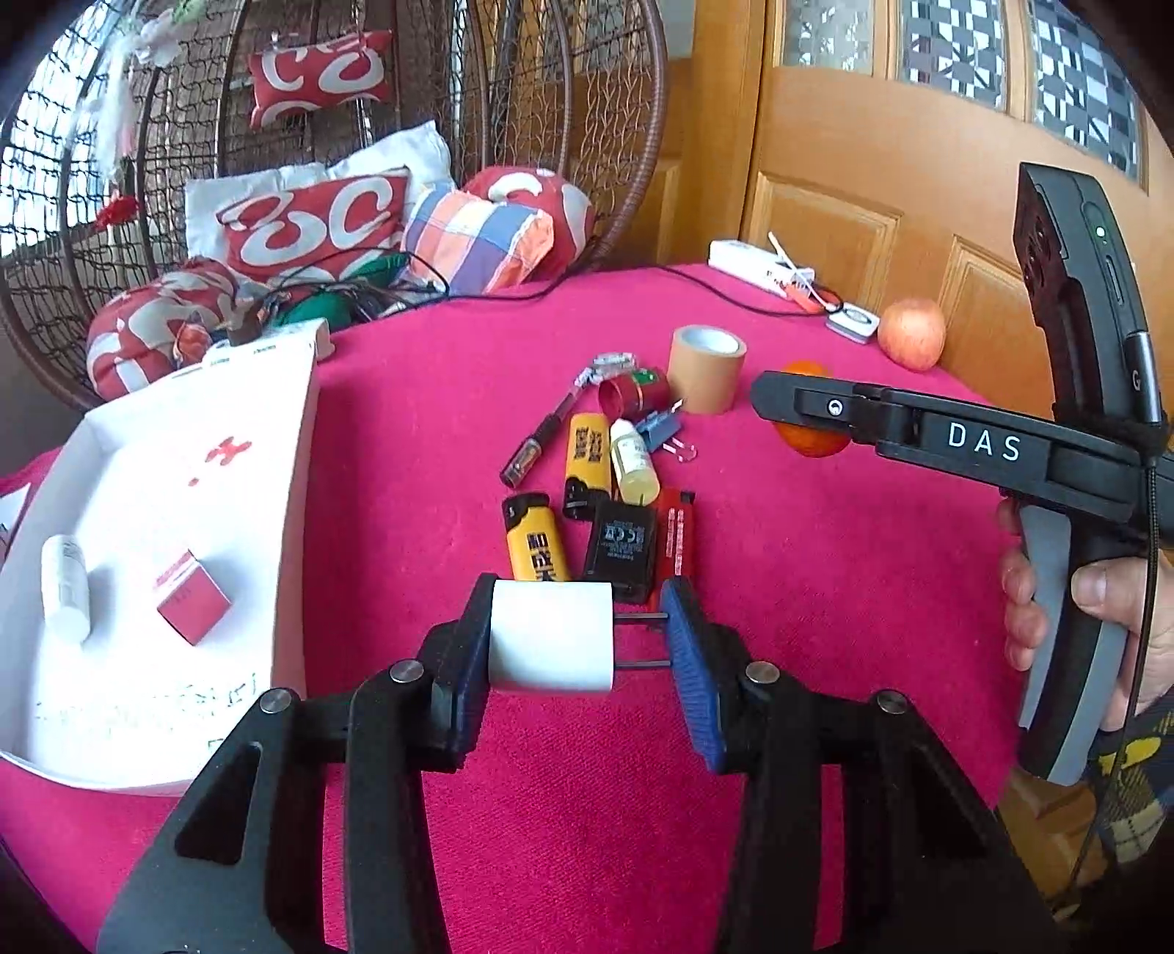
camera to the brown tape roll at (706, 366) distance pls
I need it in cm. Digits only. 28.0
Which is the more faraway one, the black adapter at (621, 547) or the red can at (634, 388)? red can
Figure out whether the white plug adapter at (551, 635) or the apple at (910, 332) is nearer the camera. white plug adapter
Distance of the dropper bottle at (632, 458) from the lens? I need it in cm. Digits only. 23.6
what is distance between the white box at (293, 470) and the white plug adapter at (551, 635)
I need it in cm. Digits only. 16.5
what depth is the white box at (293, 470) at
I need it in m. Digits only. 0.186
